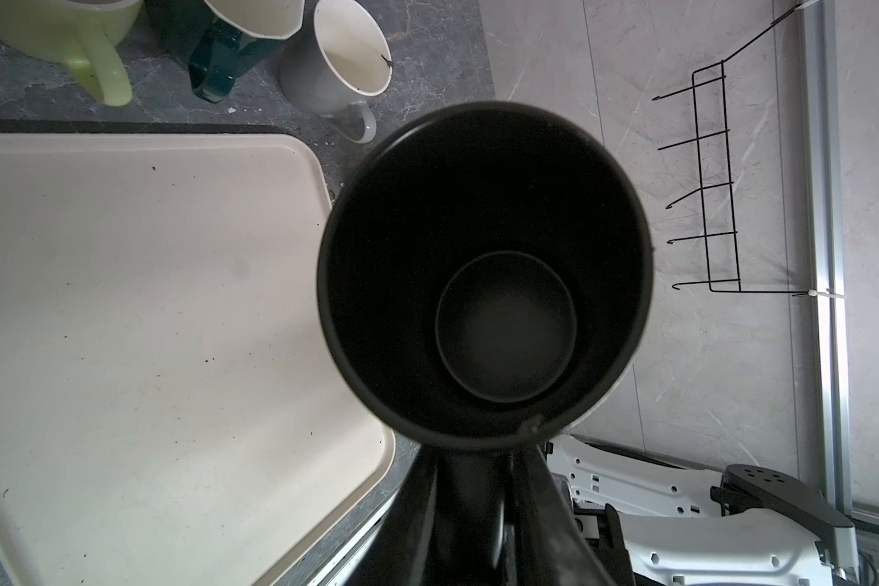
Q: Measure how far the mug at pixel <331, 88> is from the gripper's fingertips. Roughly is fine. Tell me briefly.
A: 33 cm from the fingertips.
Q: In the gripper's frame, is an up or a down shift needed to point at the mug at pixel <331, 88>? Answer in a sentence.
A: Move the gripper up.
